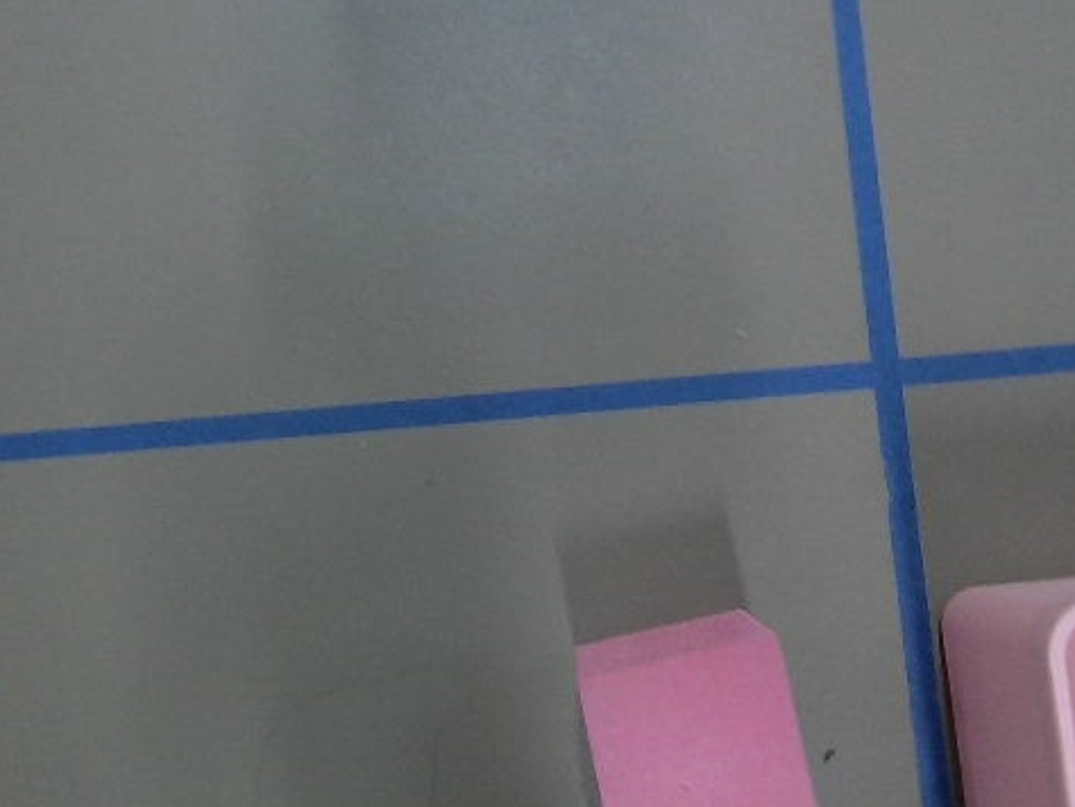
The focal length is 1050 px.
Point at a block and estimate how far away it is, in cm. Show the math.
Position in the image: (704, 778)
Endpoints: (595, 767), (797, 722)
Apparent size = sqrt((797 - 595)^2 + (767 - 722)^2) = 207 px
True size: about 6.0 cm
Distance from the camera = focal length * true size / apparent size = 1050 * 6.0 / 207 = 30.4 cm
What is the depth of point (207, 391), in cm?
37.3
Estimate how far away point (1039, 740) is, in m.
0.290
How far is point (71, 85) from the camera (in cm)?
38.5
